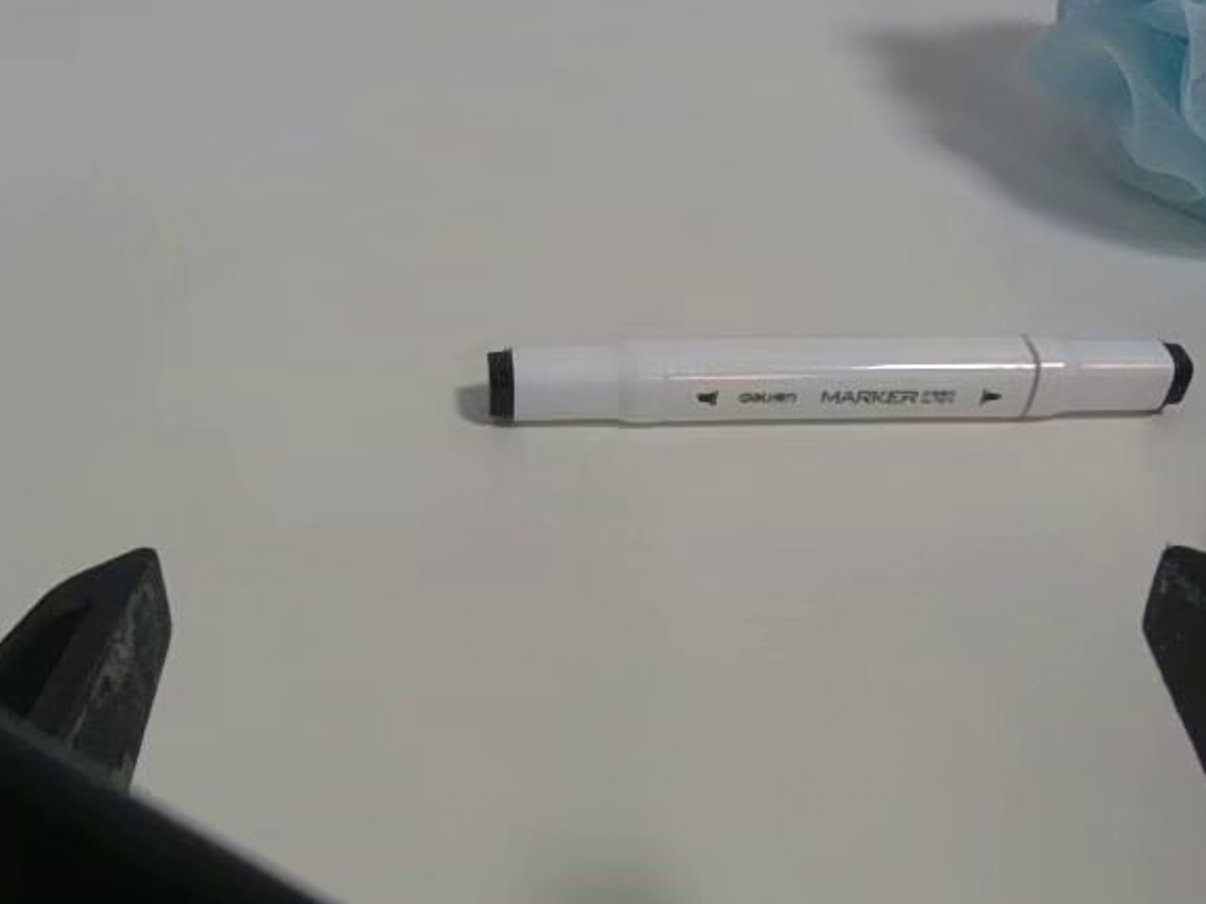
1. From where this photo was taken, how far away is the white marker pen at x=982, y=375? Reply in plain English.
Around 28.3 cm.
